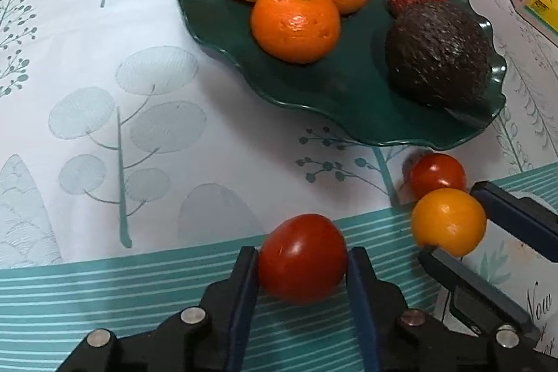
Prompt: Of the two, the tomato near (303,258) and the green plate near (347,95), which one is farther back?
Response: Farther: the green plate

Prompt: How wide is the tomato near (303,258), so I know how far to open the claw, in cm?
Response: roughly 3.2 centimetres

